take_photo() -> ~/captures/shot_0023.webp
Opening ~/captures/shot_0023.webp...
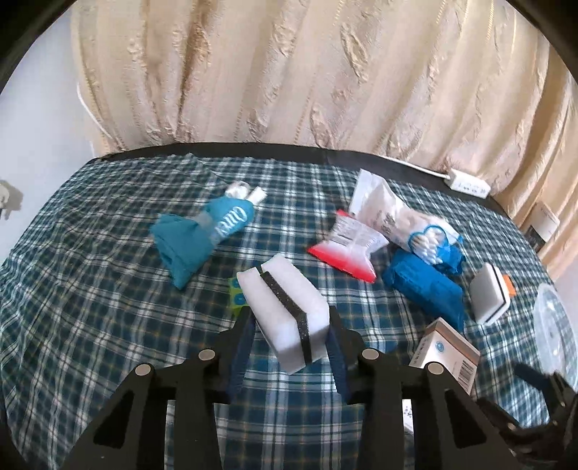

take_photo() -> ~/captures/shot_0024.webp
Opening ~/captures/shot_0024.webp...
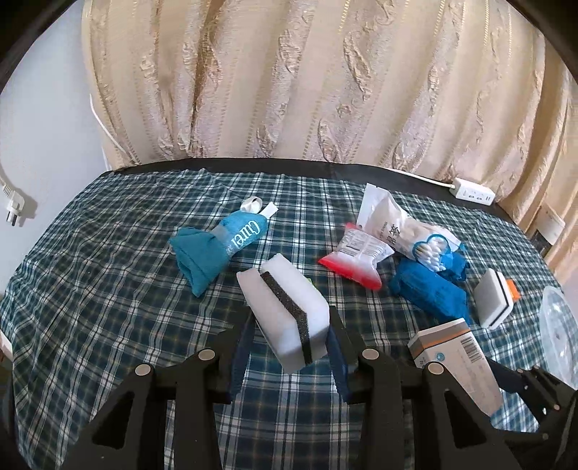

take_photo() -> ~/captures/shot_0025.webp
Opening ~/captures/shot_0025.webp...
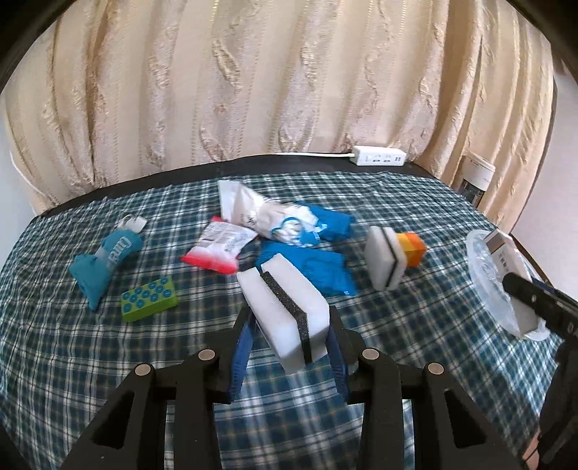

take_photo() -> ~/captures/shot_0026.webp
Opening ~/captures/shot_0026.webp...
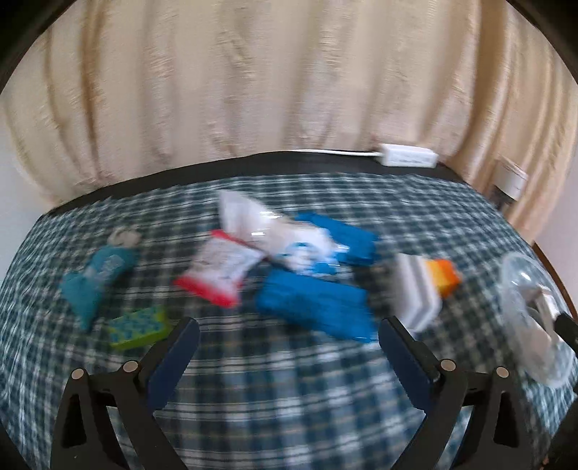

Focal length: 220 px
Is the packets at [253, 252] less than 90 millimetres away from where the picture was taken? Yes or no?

No

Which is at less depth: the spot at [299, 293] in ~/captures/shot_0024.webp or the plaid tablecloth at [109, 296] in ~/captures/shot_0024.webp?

The spot at [299, 293] in ~/captures/shot_0024.webp is closer.

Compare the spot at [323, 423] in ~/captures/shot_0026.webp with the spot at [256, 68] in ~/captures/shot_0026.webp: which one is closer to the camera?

That would be the spot at [323, 423] in ~/captures/shot_0026.webp.

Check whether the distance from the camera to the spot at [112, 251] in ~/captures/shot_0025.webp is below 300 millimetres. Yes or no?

Yes

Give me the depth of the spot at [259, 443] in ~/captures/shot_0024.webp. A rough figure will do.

Its depth is about 109 millimetres.

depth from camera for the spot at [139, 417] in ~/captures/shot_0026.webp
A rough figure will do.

39 millimetres from the camera.

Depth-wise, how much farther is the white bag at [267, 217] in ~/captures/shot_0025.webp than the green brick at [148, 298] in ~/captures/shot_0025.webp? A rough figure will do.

I'd say 56 millimetres.

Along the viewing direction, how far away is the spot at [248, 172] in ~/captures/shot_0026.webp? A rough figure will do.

The camera is 366 millimetres from the spot at [248, 172] in ~/captures/shot_0026.webp.

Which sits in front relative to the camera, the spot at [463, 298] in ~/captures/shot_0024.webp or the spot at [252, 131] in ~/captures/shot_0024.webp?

The spot at [463, 298] in ~/captures/shot_0024.webp.

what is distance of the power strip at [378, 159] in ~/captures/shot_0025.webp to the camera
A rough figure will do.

Maybe 508 millimetres.

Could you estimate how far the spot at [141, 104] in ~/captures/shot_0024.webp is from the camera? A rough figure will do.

I'd say 280 millimetres.

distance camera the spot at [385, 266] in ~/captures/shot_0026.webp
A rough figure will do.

The depth is 230 millimetres.

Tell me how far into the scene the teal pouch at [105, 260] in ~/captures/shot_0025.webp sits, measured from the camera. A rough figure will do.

Close to 178 millimetres.

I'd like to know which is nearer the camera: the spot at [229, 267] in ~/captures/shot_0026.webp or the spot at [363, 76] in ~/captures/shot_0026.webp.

The closer one is the spot at [229, 267] in ~/captures/shot_0026.webp.

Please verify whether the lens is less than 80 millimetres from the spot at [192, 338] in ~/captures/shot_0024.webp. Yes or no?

No

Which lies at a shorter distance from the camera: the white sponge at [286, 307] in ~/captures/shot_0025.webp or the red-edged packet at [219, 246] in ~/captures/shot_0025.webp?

The nearer one is the white sponge.

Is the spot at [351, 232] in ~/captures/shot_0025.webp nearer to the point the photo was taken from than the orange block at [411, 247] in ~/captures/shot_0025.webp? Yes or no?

No

